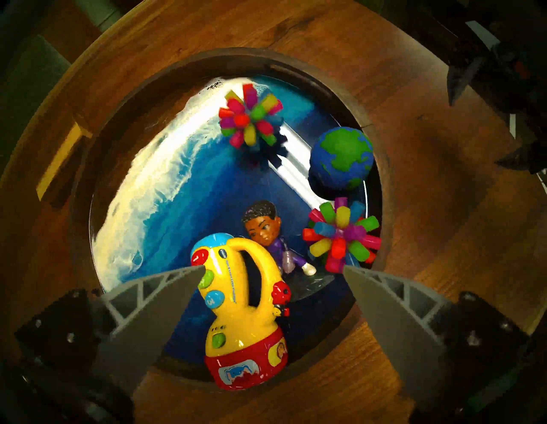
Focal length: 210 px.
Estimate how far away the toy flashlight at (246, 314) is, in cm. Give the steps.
Physical size ≈ 13.0 cm
Edges: (235, 237), (256, 385)
Apparent size = sqrt((256 - 235)^2 + (385 - 237)^2) = 149 px
Depth = focal length * physical size / apparent size = 210 * 13.0 / 149 = 18.3 cm
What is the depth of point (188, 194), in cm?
26.8
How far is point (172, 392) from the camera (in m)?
0.244
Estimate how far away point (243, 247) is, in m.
0.201
